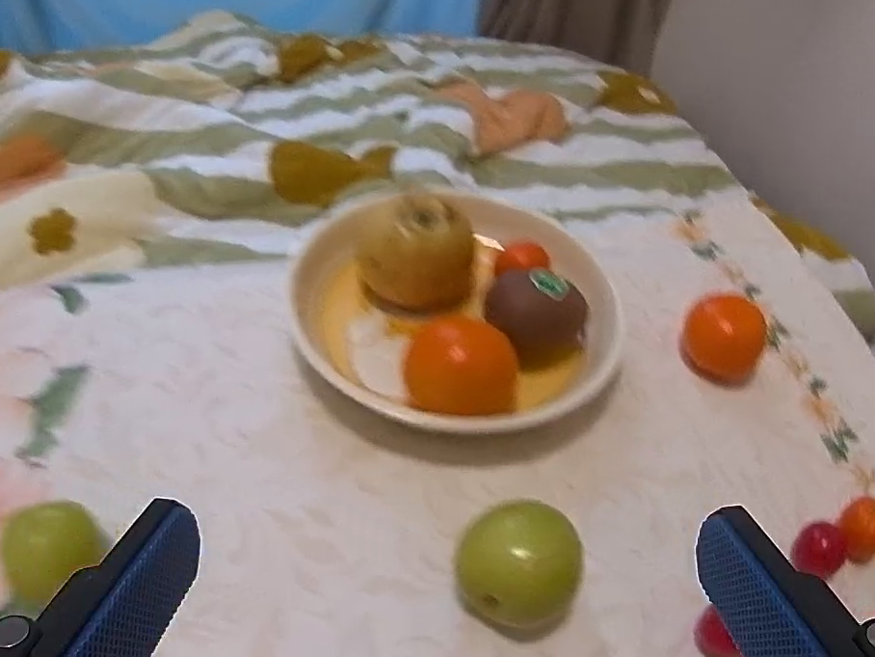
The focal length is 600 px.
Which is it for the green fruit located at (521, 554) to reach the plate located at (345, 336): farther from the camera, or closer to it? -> farther
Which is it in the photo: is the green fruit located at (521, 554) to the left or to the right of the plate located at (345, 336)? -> right
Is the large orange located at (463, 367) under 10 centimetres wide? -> yes
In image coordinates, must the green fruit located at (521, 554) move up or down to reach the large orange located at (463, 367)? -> up
